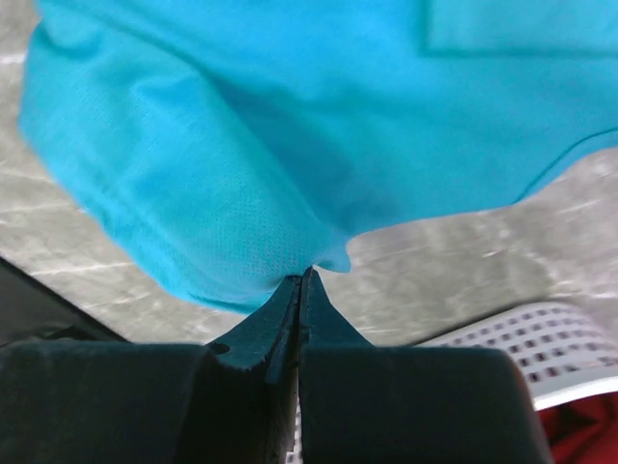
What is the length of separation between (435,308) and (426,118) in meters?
0.17

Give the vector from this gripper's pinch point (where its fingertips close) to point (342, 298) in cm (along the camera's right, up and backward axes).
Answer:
(2.5, -3.3, -13.9)

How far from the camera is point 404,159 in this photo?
0.21 m

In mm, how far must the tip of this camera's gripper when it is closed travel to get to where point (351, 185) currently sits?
86

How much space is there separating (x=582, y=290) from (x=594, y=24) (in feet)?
0.71

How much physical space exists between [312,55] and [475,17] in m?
0.07

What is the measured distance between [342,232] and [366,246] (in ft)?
0.08

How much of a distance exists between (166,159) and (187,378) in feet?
0.54

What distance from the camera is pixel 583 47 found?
177 millimetres

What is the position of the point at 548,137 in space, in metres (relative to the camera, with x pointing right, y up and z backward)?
(0.128, 0.051, -0.207)

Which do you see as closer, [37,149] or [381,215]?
[37,149]

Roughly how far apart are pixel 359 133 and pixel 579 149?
12.7 cm

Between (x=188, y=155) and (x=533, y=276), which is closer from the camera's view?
(x=188, y=155)

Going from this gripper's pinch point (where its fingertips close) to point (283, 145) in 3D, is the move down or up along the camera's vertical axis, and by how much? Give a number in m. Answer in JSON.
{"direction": "up", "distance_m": 0.063}

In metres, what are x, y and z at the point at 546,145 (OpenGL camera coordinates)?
(0.128, 0.047, -0.210)

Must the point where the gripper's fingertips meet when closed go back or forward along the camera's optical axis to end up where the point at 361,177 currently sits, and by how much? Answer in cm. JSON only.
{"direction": "forward", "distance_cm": 6.8}

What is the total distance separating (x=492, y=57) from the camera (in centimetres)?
17.9

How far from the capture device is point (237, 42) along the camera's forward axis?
0.17m

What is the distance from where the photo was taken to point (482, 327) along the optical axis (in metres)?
0.30

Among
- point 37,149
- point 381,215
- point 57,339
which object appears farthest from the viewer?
point 57,339

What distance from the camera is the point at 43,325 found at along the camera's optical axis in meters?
0.28

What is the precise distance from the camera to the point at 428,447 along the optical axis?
29mm

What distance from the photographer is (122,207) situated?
0.20 metres

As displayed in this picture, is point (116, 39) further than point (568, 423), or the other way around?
point (568, 423)

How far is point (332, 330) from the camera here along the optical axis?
0.283 ft

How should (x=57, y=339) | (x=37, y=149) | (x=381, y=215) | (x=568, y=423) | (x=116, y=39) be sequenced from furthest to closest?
1. (x=57, y=339)
2. (x=568, y=423)
3. (x=381, y=215)
4. (x=37, y=149)
5. (x=116, y=39)

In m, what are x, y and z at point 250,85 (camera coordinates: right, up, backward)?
(-0.032, 0.070, -0.182)
